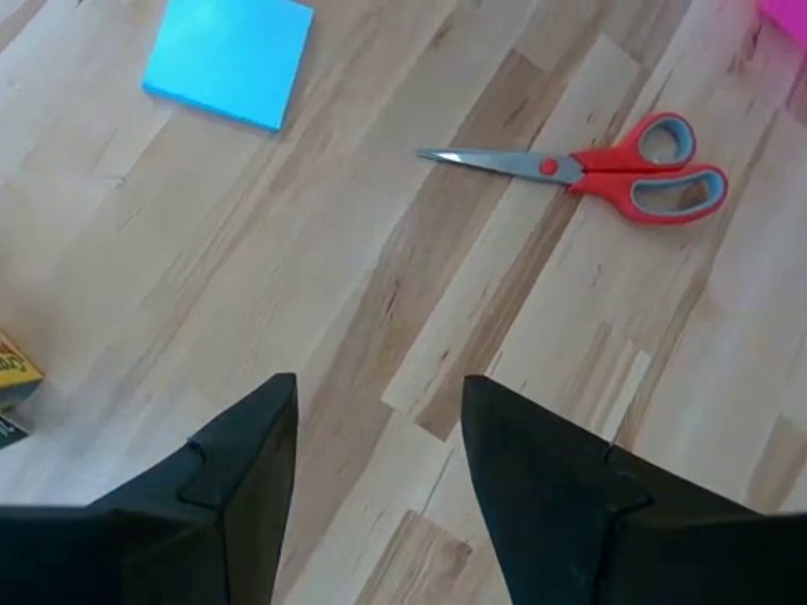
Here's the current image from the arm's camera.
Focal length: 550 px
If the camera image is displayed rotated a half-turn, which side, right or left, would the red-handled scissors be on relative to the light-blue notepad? left
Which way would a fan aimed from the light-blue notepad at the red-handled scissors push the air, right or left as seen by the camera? right
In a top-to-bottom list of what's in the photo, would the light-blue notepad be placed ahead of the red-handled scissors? yes
